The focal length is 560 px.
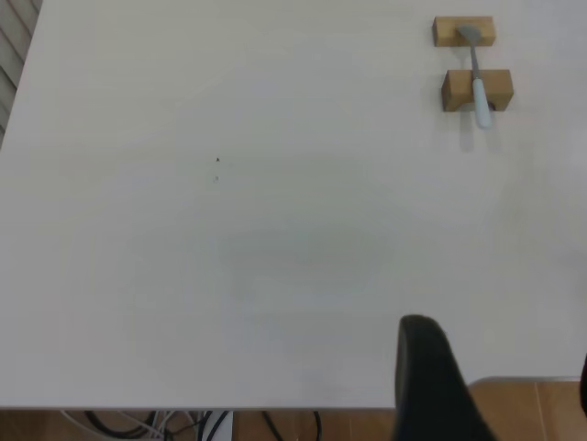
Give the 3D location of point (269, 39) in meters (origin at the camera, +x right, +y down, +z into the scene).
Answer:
(-0.034, -0.208, 0.626)

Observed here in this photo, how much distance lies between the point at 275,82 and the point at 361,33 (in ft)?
0.380

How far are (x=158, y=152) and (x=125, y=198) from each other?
59 millimetres

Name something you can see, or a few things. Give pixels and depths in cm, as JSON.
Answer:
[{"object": "spoon", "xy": [477, 79], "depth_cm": 55.2}]

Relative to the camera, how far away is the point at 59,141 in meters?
0.571

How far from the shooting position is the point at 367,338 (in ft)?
1.568

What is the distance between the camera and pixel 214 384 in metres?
0.464

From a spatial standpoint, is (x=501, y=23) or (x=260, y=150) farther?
(x=501, y=23)

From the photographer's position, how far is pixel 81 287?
50.3 centimetres

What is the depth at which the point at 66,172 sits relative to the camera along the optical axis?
0.556 m

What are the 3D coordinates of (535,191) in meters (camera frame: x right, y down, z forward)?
(0.223, -0.034, 0.537)

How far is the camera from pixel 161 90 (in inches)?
23.54

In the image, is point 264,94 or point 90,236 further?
point 264,94

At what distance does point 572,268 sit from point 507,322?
81 millimetres

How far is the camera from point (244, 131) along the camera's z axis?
574 millimetres

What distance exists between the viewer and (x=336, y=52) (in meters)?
0.617

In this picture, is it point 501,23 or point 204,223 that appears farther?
point 501,23

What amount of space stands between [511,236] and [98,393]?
383mm
